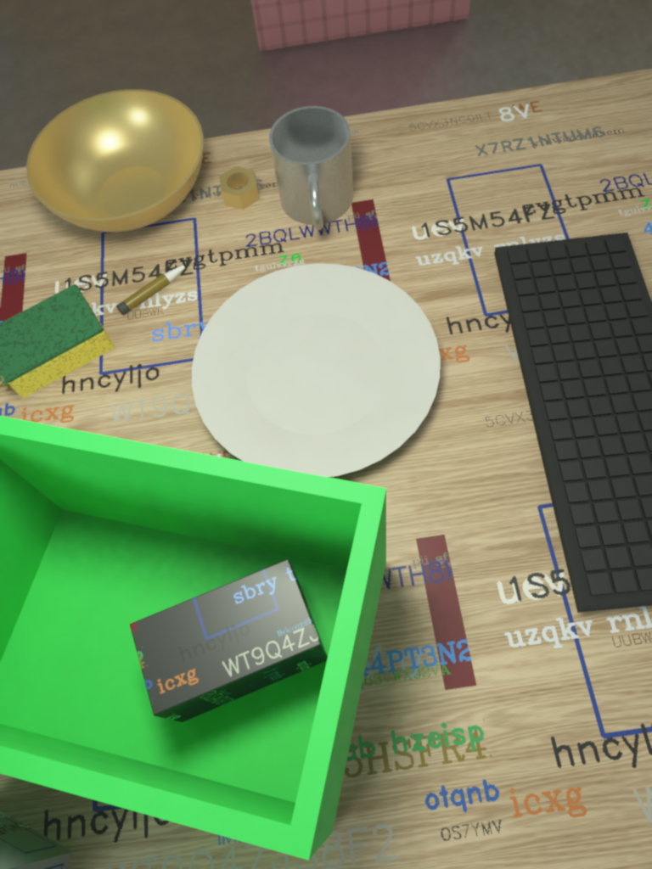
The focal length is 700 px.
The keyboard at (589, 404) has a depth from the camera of 611 mm.
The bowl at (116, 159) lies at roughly 796 mm from the camera.
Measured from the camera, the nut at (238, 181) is 766 mm away.
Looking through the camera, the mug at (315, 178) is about 673 mm away.
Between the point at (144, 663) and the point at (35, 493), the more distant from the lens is the point at (35, 493).
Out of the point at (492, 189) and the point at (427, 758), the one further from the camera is the point at (492, 189).
